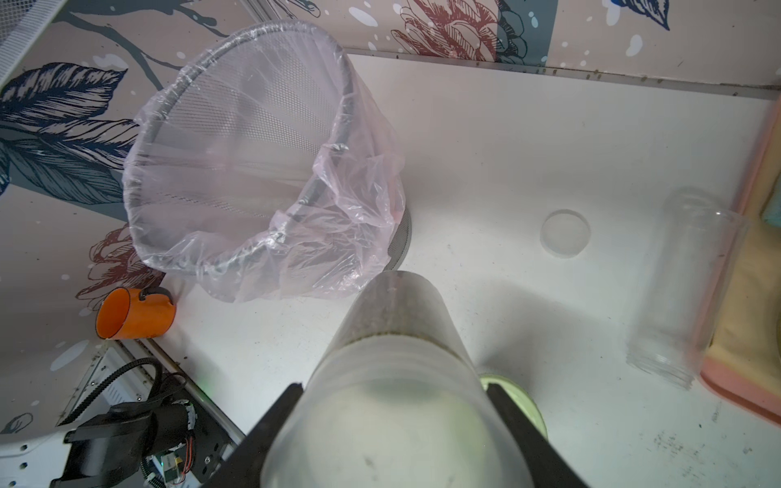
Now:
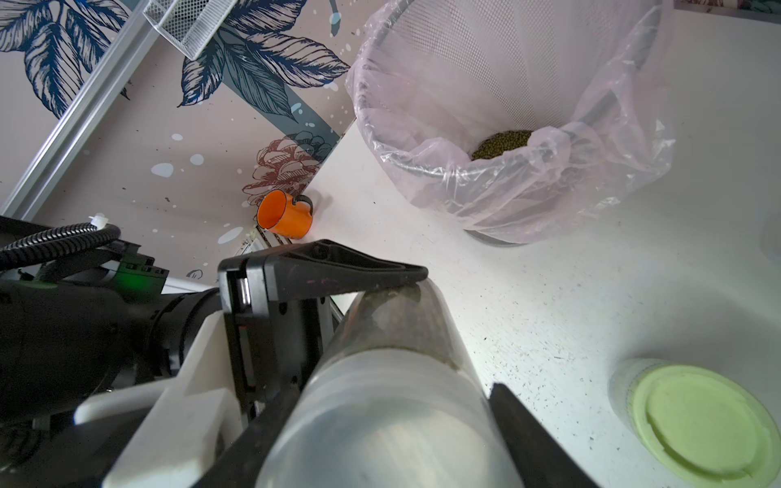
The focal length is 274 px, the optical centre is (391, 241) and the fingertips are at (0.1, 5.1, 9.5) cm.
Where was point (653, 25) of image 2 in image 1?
[345, 113]
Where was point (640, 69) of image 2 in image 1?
[341, 150]
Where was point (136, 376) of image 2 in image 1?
out of view
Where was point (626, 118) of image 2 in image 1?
[336, 193]
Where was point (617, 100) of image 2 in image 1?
[323, 180]
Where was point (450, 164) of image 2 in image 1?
[201, 261]
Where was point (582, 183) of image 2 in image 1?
[357, 240]
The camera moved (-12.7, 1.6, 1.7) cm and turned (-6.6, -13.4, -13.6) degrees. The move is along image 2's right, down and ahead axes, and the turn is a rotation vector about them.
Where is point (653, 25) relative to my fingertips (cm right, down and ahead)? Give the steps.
Match in image 1: (345, 113)
Lens distortion: small
With the camera's turn undone = (345, 113) rotated by (6.6, 13.4, 13.6) degrees = (445, 72)
Parallax in x = 445 - 653 = -208 px
Pixels from centre = 445 - 391 = 54 px
Depth = (focal length · move right - pixels from centre · move ahead) / parallax = (274 · (-12.7) - 54 · 1.7) / (-208) = (-3479.8 - 91.8) / (-208) = -3571.6 / (-208) = 17.2 cm
Right of the camera ≈ 16.5 cm
Down from the camera ≈ -12.7 cm
From the fingertips = (right, down, depth) - fingertips = (16.5, -12.7, 17.2) - (0.1, 5.1, 9.5) = (16.4, -17.8, 7.7) cm
If I closed now, would that point be between the fingertips? no
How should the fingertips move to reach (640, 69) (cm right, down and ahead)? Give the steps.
Match in image 1: (341, 150)
Lens distortion: small
With the camera's turn undone = (341, 150) rotated by (6.6, 13.4, 13.6) degrees = (432, 112)
Parallax in x = 432 - 640 = -208 px
Pixels from centre = 432 - 391 = 41 px
Depth = (focal length · move right - pixels from centre · move ahead) / parallax = (274 · (-12.7) - 41 · 1.7) / (-208) = (-3479.8 - 69.7) / (-208) = -3549.5 / (-208) = 17.1 cm
Right of the camera ≈ 15.5 cm
Down from the camera ≈ -10.0 cm
From the fingertips = (right, down, depth) - fingertips = (15.5, -10.0, 17.1) - (0.1, 5.1, 9.5) = (15.4, -15.1, 7.6) cm
If I closed now, would that point be between the fingertips? no
